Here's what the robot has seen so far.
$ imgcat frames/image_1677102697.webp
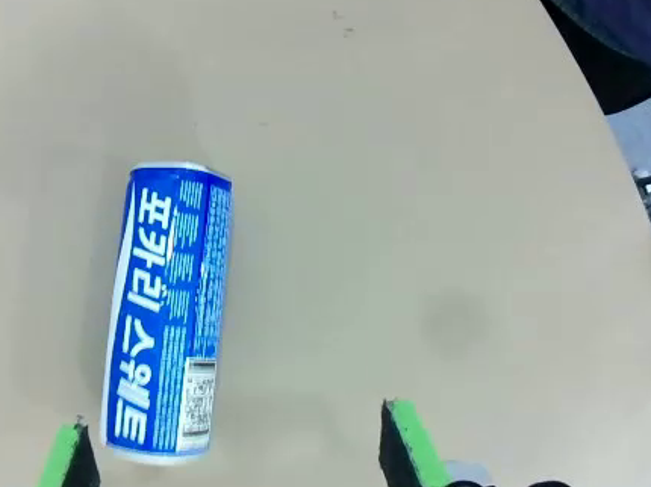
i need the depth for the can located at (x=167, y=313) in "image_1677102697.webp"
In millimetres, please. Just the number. 226
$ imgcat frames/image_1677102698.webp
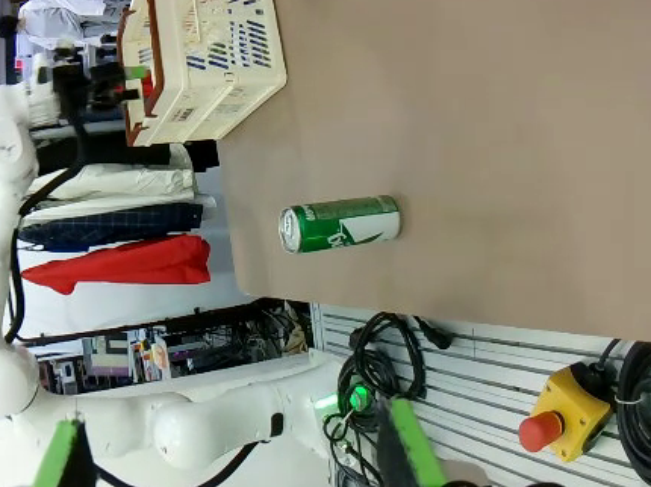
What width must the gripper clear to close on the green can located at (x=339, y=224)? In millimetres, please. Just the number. 49
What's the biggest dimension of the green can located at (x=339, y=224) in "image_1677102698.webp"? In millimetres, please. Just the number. 140
